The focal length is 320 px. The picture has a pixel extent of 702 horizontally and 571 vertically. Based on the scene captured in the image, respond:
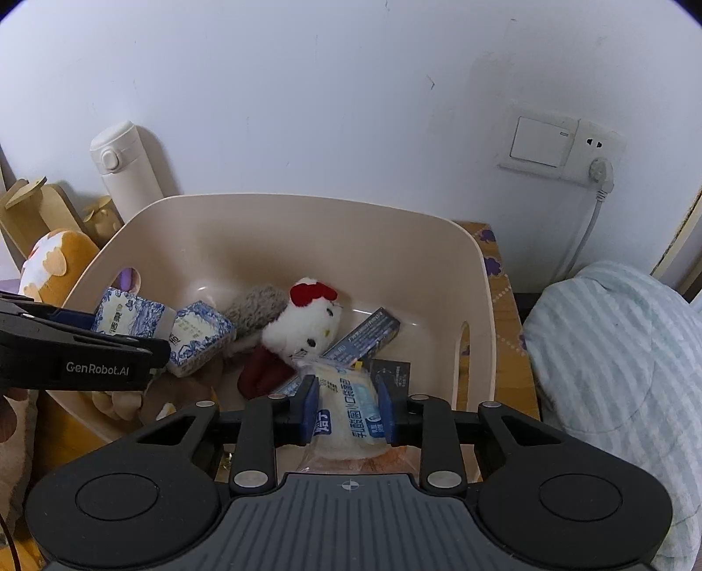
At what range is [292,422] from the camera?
3.52 inches

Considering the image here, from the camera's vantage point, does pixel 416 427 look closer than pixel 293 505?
No

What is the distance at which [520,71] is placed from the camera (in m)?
0.229

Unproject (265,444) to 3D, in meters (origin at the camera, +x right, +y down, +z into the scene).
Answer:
(-0.021, 0.031, 0.069)

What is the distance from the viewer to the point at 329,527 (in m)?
0.045

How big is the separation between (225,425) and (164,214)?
0.883ft

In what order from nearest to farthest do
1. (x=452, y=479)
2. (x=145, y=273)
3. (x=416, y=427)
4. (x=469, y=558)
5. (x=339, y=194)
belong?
(x=469, y=558) < (x=452, y=479) < (x=416, y=427) < (x=145, y=273) < (x=339, y=194)

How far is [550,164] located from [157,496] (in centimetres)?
43.1

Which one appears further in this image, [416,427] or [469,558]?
[416,427]

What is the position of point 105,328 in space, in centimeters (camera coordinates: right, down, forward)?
(-19.7, 1.5, 19.8)

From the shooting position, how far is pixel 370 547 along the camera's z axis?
0.134 ft

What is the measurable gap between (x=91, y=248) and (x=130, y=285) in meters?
0.115

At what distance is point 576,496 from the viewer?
0.044 metres

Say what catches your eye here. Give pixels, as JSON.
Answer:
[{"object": "wrapped bread", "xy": [347, 409]}]

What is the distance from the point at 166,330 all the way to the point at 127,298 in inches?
1.75

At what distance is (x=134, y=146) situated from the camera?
28.2 centimetres

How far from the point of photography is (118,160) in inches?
11.02

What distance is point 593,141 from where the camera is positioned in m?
0.270
